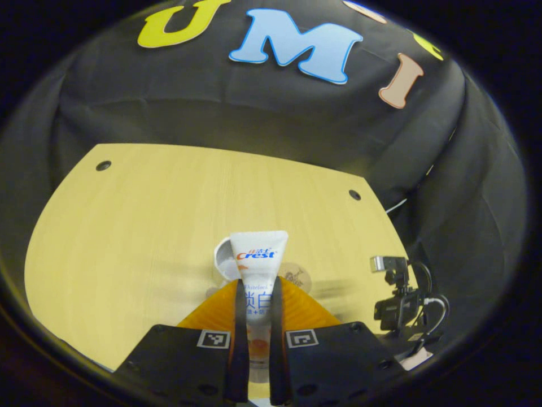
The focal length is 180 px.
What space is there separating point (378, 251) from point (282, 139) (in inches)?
22.35

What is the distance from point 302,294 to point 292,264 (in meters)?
0.276

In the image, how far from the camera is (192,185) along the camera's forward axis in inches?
18.06

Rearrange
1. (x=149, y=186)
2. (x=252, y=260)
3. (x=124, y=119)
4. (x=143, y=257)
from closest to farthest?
(x=252, y=260) → (x=143, y=257) → (x=149, y=186) → (x=124, y=119)

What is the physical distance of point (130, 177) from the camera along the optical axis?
407 millimetres

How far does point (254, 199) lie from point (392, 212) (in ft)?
2.731

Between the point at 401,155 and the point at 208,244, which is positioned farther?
the point at 401,155

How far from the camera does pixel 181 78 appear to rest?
420 mm

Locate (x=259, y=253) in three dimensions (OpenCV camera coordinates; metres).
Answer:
(-0.009, 0.047, 0.142)

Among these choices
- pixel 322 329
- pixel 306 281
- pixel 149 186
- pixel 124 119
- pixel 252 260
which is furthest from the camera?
pixel 124 119

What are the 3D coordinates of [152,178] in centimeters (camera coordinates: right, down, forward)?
(-33.9, -8.4, 43.0)

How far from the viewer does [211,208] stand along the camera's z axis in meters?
0.423

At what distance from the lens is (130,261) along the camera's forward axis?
10.17 inches

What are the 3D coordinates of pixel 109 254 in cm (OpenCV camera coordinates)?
(-33.7, 12.1, 24.7)

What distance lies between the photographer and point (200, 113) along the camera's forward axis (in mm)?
544

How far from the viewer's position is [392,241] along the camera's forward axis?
54.5 cm

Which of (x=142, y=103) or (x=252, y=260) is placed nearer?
(x=252, y=260)

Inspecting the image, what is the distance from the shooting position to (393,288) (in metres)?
0.383

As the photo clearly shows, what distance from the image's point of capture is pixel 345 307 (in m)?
0.324

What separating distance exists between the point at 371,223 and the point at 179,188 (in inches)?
25.34

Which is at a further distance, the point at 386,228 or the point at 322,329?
the point at 386,228

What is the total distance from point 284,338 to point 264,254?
0.277 feet
